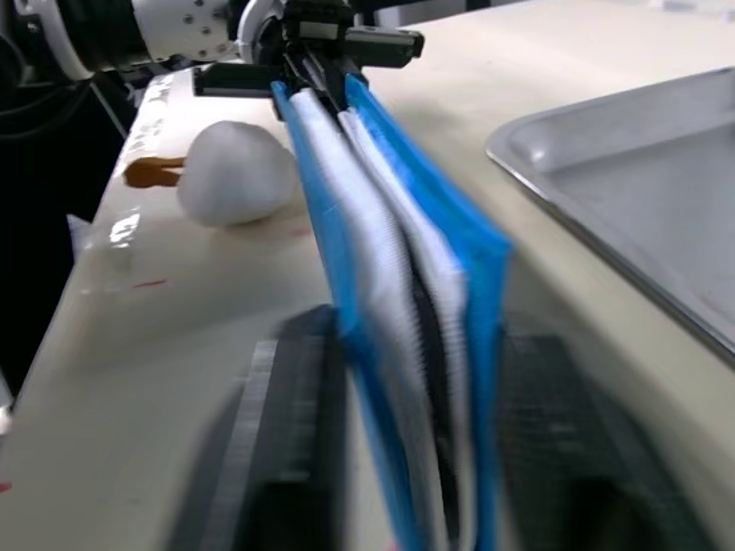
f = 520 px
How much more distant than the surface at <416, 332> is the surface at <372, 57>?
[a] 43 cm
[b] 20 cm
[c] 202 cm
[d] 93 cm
b
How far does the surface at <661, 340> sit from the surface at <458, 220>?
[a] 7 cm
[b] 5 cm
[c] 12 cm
c
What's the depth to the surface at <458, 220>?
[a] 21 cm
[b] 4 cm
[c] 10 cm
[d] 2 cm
c
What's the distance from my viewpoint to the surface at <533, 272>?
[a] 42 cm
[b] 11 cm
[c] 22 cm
c
